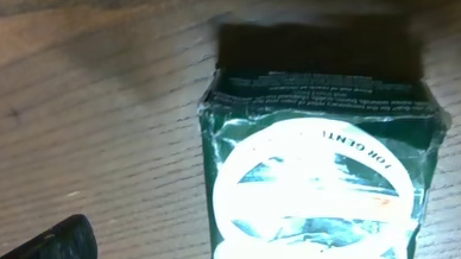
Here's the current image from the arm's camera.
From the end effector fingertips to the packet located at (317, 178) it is two centimetres.
